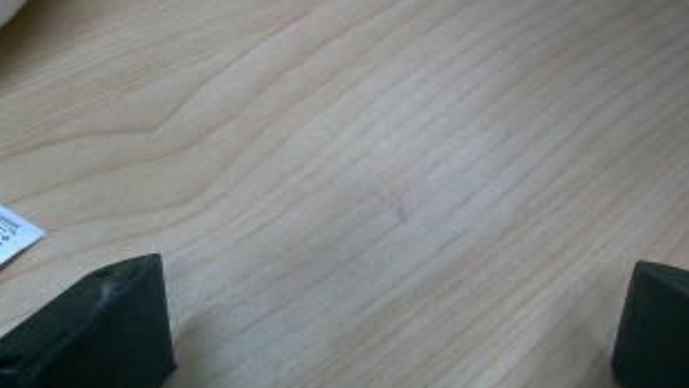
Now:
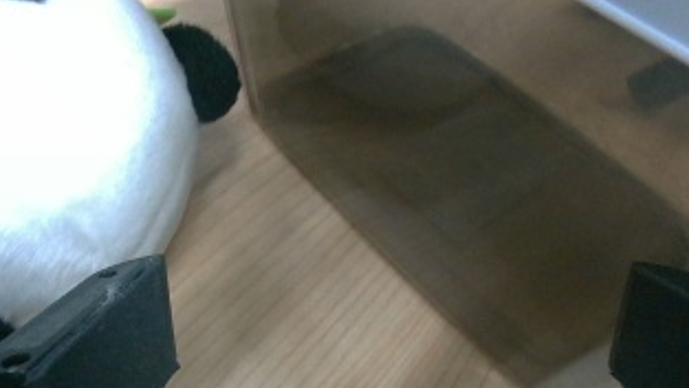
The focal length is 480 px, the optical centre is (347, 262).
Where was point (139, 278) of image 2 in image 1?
on the gripper
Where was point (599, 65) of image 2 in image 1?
moved
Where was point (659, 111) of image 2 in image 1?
moved
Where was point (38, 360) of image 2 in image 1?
on the gripper
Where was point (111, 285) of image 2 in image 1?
on the gripper
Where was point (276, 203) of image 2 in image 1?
out of view
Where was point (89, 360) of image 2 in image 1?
on the gripper
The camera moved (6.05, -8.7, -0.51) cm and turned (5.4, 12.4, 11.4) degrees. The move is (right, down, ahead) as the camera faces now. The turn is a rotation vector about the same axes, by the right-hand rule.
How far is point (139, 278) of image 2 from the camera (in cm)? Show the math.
In image 1: it moves with the camera, so can't triangulate
Estimated depth: about 7.8 cm
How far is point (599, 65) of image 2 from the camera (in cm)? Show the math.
In image 1: it moved, so can't triangulate
Estimated depth: about 8.1 cm
